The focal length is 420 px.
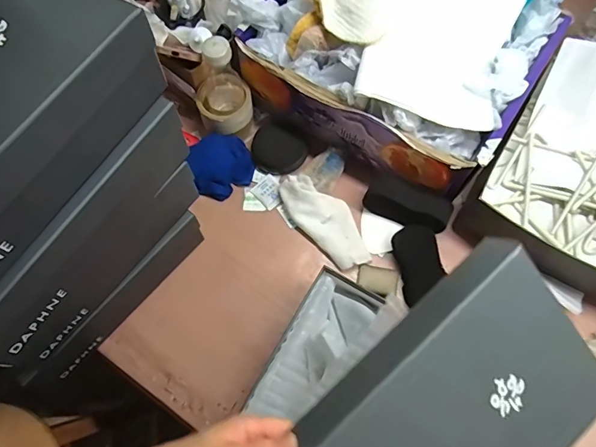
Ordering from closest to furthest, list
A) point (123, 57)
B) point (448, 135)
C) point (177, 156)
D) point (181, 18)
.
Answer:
point (123, 57) < point (177, 156) < point (448, 135) < point (181, 18)

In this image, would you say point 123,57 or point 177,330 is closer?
point 123,57

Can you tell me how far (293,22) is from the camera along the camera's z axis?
62.0 centimetres

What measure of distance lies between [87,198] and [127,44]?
0.468 ft

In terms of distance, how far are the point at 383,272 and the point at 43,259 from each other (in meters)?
0.459

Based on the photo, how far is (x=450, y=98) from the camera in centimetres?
59.4

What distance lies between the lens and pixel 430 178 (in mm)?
626

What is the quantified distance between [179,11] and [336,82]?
0.310 metres

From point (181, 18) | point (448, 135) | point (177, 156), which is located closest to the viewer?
point (177, 156)

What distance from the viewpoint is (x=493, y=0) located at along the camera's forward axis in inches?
24.65

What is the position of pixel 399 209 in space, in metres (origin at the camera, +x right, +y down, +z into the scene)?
(0.154, -0.021, 0.659)

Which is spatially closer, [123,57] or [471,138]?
[123,57]

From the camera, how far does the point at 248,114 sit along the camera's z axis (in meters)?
0.690

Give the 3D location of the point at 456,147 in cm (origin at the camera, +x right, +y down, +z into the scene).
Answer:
(21.8, -10.5, 60.5)

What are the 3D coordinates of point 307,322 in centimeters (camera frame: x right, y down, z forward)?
(1.1, 12.7, 54.8)

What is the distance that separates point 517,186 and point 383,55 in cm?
30.4

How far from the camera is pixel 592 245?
2.161 feet

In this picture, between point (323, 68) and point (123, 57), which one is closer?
point (123, 57)

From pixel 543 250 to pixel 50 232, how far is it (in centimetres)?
64.9

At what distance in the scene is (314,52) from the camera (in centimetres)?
61.0

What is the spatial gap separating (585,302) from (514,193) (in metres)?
0.183

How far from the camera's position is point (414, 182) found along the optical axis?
2.118ft

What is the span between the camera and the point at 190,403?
57.7 centimetres
